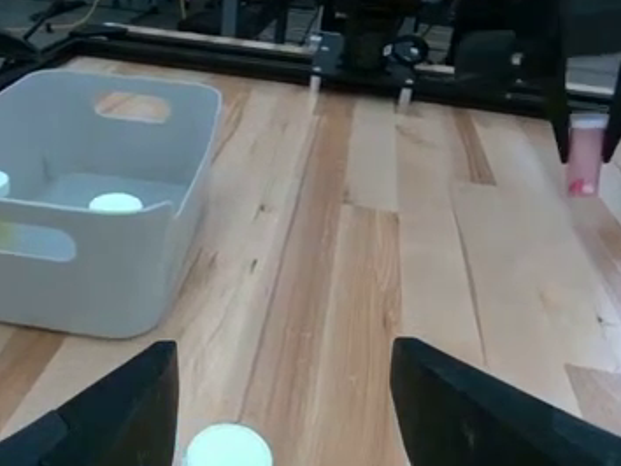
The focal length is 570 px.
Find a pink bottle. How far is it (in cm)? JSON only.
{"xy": [588, 123], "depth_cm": 42.2}
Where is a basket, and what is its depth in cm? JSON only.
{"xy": [49, 263], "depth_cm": 27.5}
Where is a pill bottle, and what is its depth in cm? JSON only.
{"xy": [228, 461], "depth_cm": 18.2}
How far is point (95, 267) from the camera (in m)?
0.27
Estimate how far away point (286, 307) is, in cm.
34.3
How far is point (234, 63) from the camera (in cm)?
72.2
